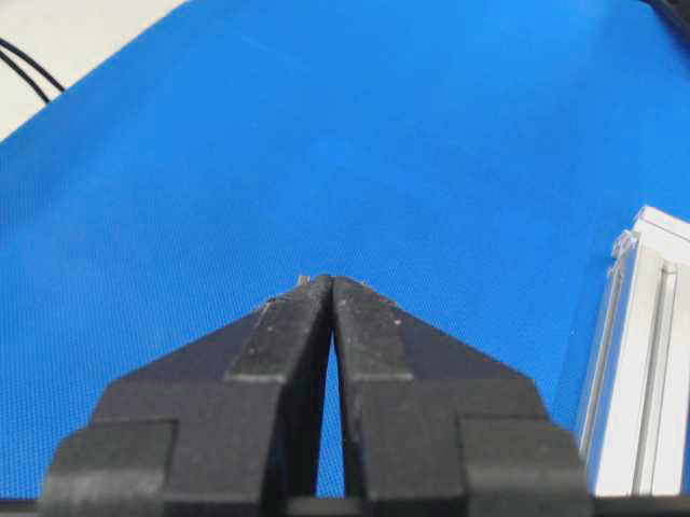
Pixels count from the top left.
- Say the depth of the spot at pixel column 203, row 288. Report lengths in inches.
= 10.4
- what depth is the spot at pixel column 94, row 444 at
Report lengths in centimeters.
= 6.8
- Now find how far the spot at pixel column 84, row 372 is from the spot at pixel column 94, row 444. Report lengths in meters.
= 0.178
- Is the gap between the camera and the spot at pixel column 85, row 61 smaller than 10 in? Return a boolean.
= false
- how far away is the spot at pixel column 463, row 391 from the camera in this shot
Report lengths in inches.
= 3.1
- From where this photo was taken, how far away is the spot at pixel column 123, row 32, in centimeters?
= 37.8
